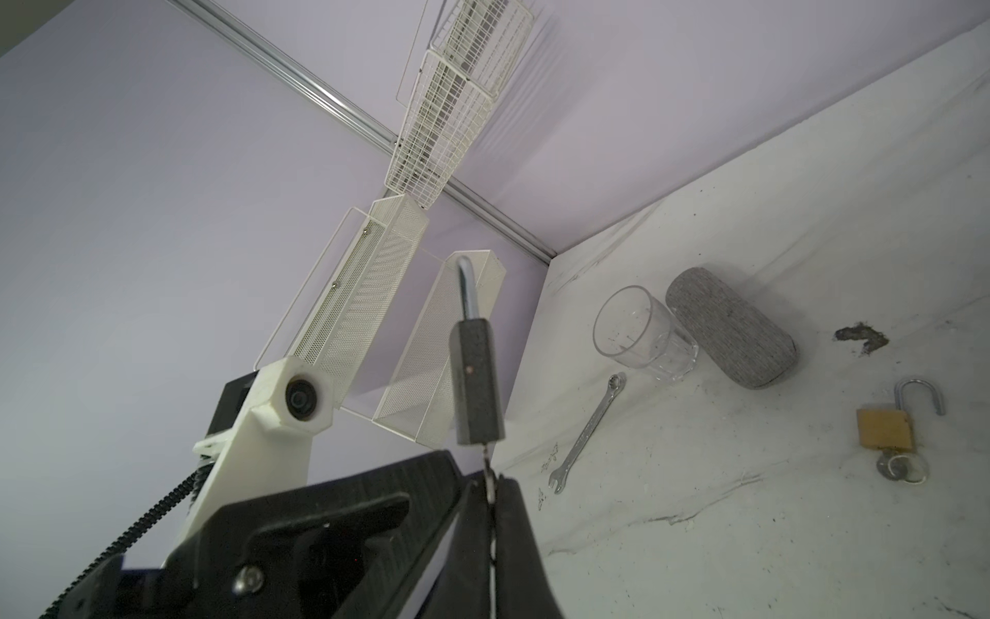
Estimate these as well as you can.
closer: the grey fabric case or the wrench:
The grey fabric case
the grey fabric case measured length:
0.149 m
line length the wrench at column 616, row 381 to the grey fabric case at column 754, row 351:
0.187 m
